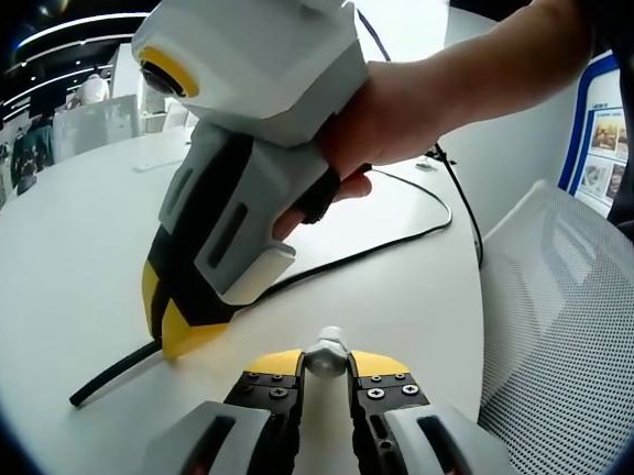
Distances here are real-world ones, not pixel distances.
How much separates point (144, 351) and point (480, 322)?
275 mm

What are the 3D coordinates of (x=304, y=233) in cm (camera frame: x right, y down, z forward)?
(-1.4, -0.4, 25.6)

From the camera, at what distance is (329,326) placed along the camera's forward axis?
0.15m

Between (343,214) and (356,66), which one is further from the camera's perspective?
(343,214)

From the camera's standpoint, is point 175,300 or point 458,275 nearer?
point 175,300

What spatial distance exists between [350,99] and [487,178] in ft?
8.14

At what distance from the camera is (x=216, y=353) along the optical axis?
0.12 metres

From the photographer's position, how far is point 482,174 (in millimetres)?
1838

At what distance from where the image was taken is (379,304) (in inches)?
7.12

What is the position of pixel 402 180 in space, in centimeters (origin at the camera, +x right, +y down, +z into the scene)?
(22.3, -15.1, 57.3)

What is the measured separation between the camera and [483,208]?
77.02 inches

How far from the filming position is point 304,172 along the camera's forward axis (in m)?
0.08

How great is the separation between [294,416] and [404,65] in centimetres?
15.8

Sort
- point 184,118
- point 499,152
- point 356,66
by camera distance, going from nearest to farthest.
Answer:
point 356,66 < point 499,152 < point 184,118

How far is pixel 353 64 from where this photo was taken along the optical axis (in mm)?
66

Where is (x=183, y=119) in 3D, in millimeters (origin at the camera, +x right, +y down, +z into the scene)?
(-1601, -1425, 2185)

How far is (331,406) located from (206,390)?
70mm

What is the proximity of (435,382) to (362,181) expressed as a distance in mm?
142

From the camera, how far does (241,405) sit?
5.9 centimetres

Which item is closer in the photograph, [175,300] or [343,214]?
[175,300]

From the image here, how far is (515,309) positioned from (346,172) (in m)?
0.26

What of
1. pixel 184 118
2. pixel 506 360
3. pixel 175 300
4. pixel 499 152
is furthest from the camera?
pixel 184 118

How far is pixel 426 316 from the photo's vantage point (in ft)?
0.58
